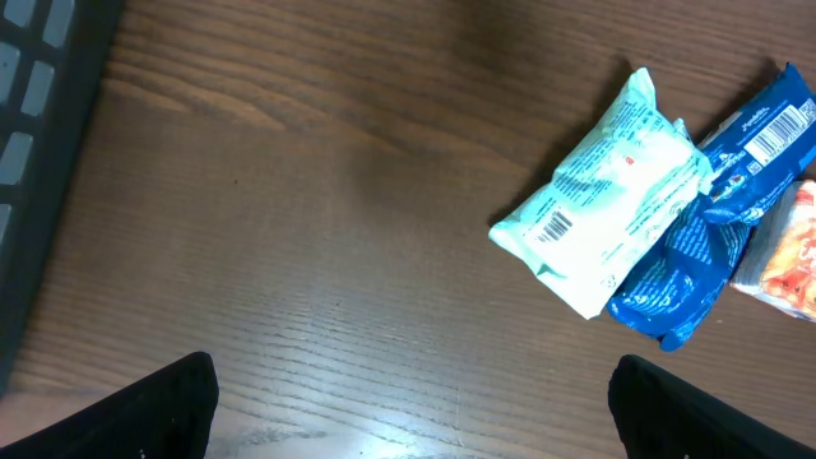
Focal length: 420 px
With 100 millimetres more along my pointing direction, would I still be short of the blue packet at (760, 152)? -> yes
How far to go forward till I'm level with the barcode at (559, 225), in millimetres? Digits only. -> 146
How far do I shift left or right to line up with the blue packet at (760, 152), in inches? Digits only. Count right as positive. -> +8.0
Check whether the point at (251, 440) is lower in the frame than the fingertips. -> yes
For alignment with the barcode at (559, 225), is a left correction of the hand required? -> no
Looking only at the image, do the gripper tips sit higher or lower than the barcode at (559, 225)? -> lower
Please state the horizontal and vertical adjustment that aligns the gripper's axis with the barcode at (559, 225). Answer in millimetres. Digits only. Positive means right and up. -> +86, -31
